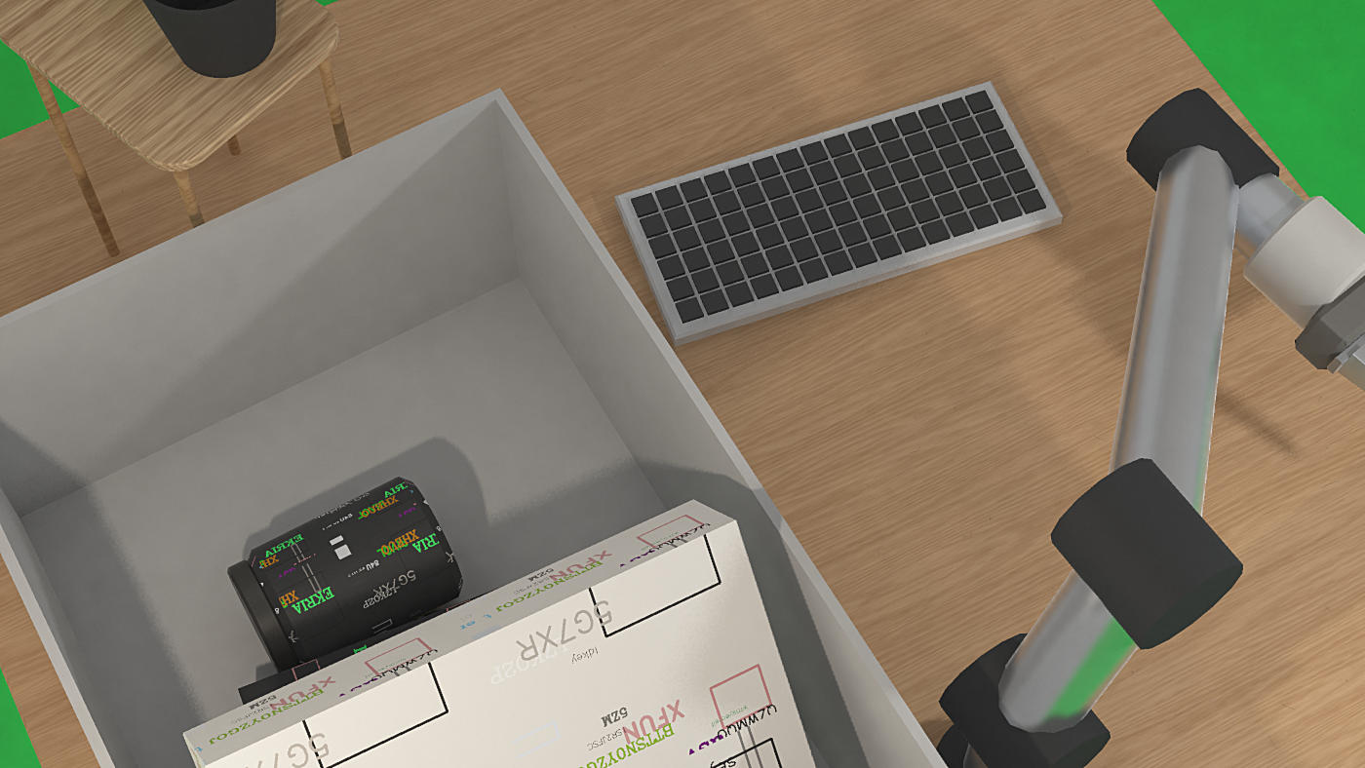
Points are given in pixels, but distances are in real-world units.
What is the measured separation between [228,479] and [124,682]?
159 millimetres

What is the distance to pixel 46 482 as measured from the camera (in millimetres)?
1530

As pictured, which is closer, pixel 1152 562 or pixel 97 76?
pixel 1152 562

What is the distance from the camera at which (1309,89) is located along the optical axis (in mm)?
2635

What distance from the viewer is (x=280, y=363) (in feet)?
5.127

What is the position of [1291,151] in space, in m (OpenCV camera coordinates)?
(0.698, -0.267, 2.593)

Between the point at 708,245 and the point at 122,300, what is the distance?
433 mm

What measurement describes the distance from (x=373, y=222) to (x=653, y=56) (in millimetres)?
341

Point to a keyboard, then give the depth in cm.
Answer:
(835,211), 164.6 cm

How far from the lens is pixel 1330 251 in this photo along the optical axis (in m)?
1.460

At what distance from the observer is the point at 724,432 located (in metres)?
1.331

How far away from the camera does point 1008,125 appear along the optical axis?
168.6 cm

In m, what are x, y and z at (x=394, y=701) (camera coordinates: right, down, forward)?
(-0.152, 0.168, 1.194)

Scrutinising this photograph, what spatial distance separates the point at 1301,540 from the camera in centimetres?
153.6

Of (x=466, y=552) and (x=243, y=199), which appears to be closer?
(x=466, y=552)

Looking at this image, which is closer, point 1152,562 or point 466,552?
point 1152,562

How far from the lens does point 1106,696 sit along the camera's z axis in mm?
1483

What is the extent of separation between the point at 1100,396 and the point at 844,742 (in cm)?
35.2
